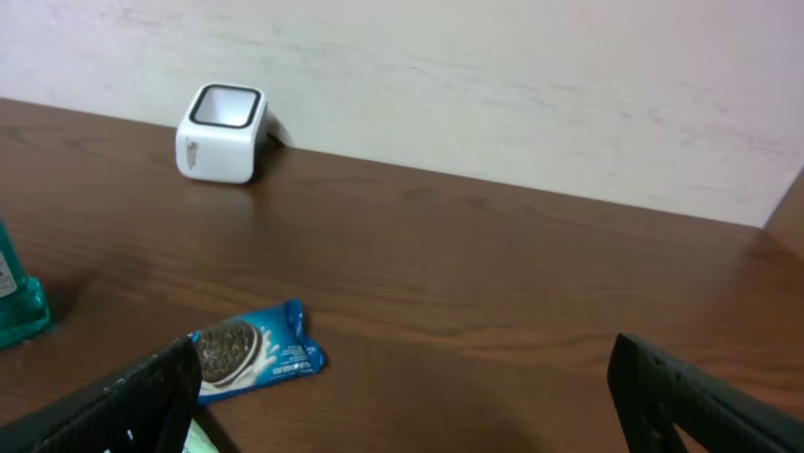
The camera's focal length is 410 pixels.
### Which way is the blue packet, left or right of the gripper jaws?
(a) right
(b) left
(b) left

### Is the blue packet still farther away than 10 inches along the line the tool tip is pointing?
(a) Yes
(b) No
(b) No

